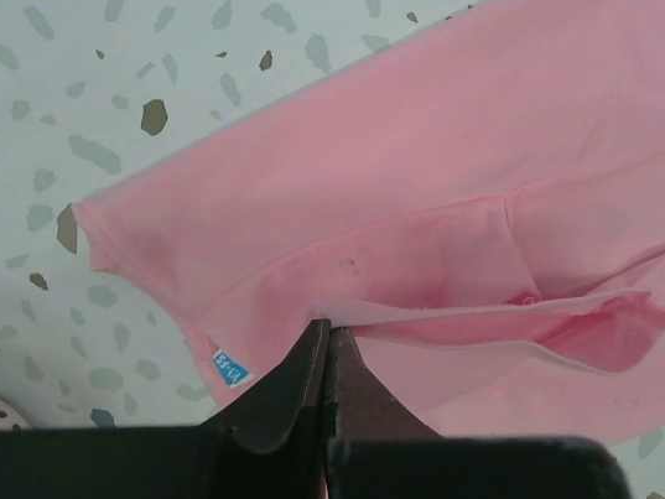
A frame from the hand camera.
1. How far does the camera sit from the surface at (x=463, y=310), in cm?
Close to 25.8 cm.
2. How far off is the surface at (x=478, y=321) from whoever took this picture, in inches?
Looks like 10.2 in.
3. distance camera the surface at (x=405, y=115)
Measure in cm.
Its depth is about 24.9 cm.
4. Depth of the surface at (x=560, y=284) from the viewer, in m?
Approximately 0.254 m.
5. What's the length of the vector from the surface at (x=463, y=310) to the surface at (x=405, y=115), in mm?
Around 108 mm.
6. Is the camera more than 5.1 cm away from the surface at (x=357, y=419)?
yes
